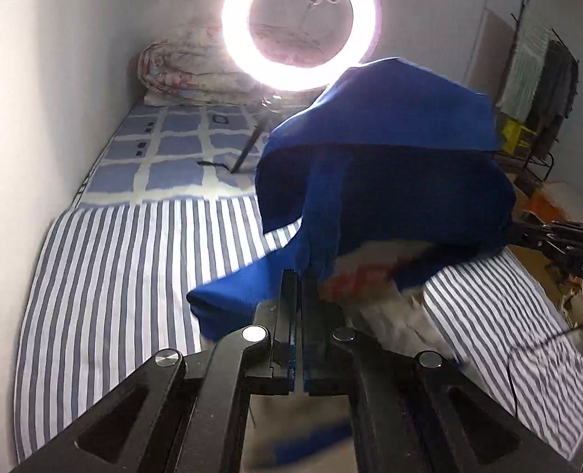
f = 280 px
Q1. camera to the point at (214, 236) distance pls
A1. 18 in.

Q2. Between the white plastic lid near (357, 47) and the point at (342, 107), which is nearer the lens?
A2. This image doesn't seem to have a white plastic lid in it.

Q3. dist the point at (117, 267) to the point at (118, 336)?
A3. 5 in.

